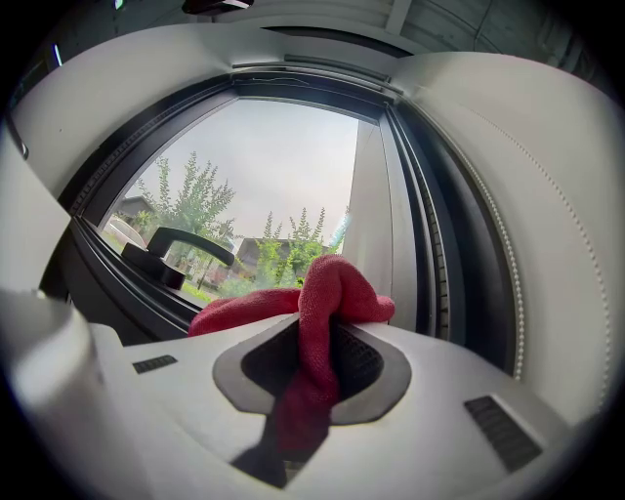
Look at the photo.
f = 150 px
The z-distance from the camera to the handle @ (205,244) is 6 inches.
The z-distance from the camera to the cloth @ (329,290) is 4 inches.
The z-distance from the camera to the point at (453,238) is 5 inches.
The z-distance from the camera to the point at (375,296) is 4 inches.
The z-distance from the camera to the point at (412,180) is 8 inches.
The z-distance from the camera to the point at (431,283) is 5 inches.
